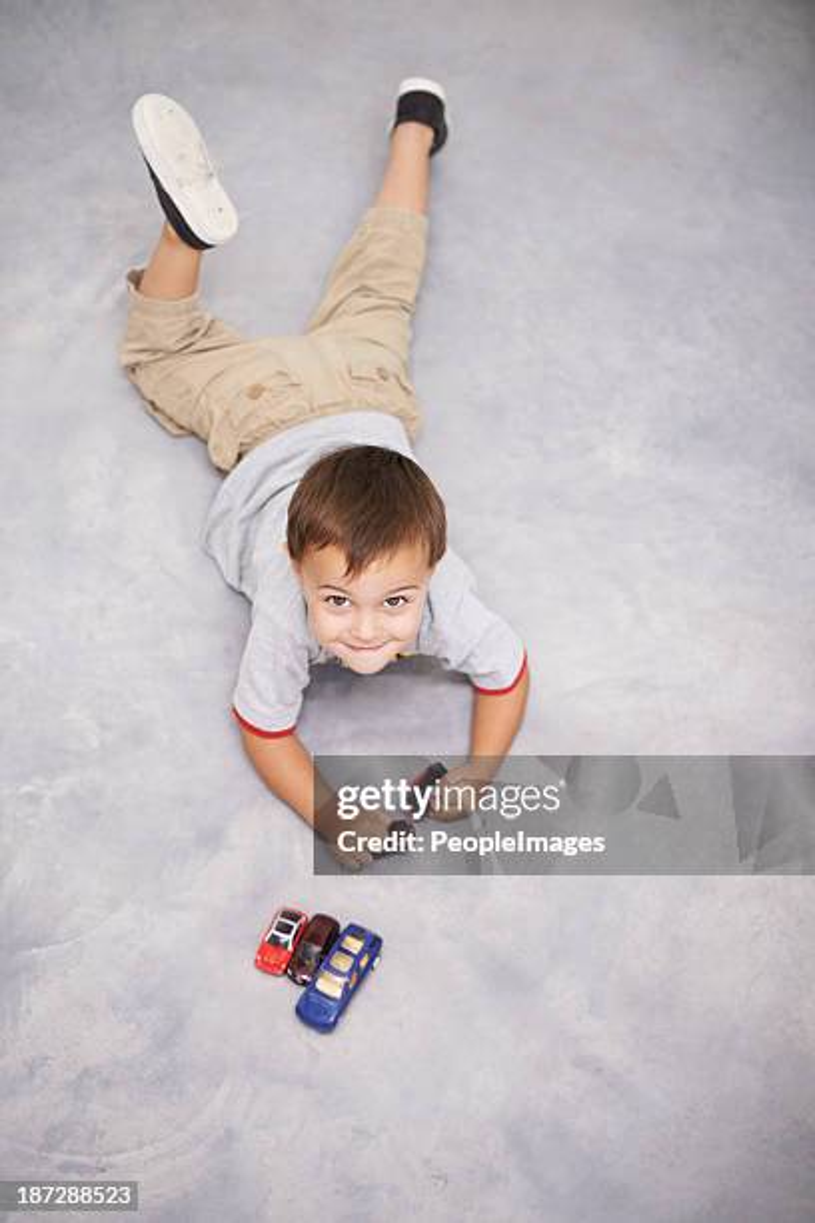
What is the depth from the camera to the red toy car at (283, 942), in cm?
100.9
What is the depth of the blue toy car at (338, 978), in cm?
98.4
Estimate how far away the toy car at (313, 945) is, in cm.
100.0
